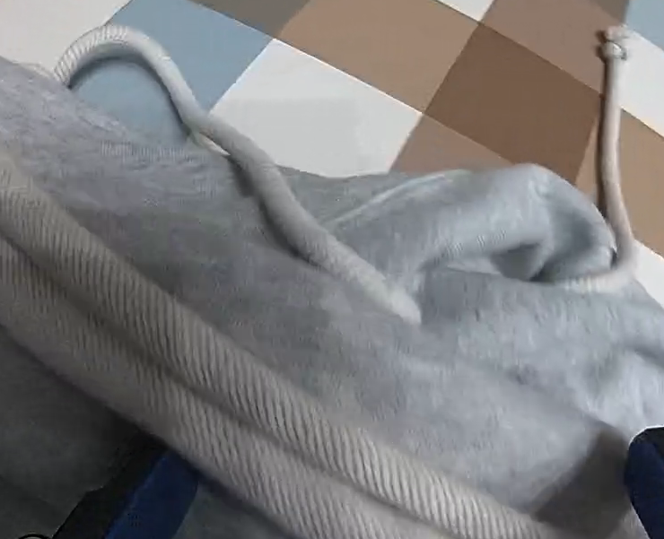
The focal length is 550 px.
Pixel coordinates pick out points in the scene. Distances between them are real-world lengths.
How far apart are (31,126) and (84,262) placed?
2.31 inches

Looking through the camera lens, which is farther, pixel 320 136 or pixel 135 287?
pixel 320 136

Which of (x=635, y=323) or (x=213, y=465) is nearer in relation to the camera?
(x=213, y=465)

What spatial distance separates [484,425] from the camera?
10.9 cm

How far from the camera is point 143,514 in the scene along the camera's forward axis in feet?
0.287

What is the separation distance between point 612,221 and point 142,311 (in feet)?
0.521

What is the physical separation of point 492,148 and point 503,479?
0.403 feet

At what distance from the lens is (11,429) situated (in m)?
0.116

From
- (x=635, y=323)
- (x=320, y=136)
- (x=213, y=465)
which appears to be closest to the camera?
(x=213, y=465)

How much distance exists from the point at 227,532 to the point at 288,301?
5.2 cm

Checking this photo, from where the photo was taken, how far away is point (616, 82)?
0.210m

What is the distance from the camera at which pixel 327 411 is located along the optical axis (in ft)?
0.336

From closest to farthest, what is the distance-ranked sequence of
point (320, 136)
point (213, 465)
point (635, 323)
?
point (213, 465)
point (635, 323)
point (320, 136)

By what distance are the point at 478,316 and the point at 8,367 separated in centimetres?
11.5

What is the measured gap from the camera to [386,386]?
0.360ft

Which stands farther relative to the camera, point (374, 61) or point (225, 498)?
point (374, 61)

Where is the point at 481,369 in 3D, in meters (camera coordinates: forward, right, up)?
(0.116, 0.032, -0.022)

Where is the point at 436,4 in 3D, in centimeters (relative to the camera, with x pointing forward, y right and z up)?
(21.2, 4.1, 11.2)

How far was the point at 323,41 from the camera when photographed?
0.194 meters

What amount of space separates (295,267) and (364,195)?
32 millimetres

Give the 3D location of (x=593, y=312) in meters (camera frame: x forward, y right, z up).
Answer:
(0.132, 0.067, -0.011)

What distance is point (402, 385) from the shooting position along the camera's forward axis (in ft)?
0.361

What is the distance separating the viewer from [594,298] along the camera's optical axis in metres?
0.134
